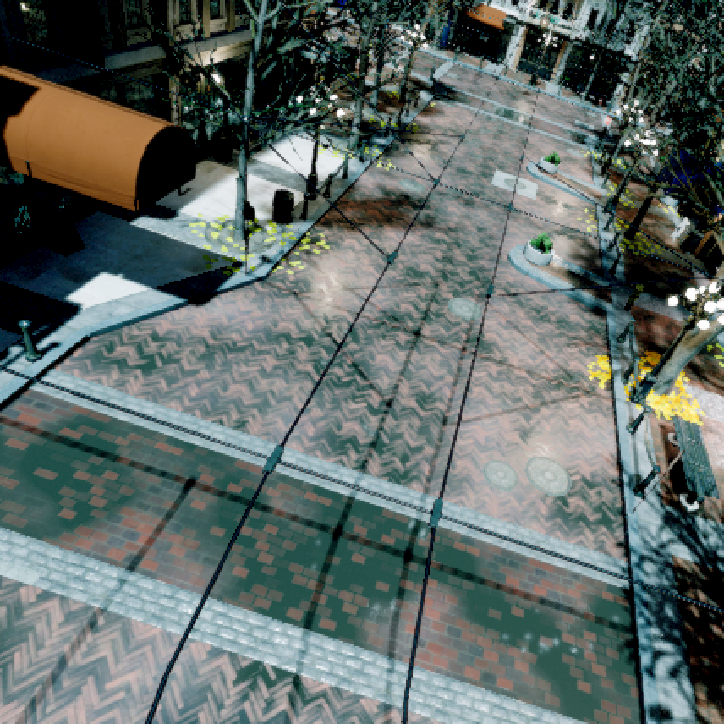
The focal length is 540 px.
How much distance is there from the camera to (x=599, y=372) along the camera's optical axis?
14454 millimetres

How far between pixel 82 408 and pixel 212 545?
385 cm

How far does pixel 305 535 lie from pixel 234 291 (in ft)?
23.6

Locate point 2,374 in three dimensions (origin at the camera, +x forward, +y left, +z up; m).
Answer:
(10.95, 6.50, -0.25)

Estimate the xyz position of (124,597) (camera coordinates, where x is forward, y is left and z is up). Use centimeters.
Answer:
(828, 337, -343)

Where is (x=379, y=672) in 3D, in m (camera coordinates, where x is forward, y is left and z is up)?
(7.89, -0.30, -4.58)

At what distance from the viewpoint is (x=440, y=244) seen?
18.5m

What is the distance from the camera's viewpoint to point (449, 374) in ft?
43.7

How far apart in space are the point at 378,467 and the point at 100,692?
5.45 meters

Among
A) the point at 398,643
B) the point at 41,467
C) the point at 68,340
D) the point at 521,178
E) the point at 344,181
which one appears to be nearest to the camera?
the point at 398,643

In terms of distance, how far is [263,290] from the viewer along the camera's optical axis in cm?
1463

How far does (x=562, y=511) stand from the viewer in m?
10.6

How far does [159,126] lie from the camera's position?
33.7 feet

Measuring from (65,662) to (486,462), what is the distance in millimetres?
7720

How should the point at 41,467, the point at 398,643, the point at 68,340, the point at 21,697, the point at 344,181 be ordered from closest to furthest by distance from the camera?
the point at 21,697 → the point at 398,643 → the point at 41,467 → the point at 68,340 → the point at 344,181

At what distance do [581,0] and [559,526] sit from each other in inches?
1763

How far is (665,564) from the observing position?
9.82 metres

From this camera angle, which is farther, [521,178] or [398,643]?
[521,178]

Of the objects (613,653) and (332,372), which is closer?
(613,653)

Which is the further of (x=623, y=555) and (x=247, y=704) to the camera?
(x=623, y=555)

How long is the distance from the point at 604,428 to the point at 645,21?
3735 cm

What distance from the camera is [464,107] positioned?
32346 mm

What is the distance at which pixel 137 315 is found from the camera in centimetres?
1281
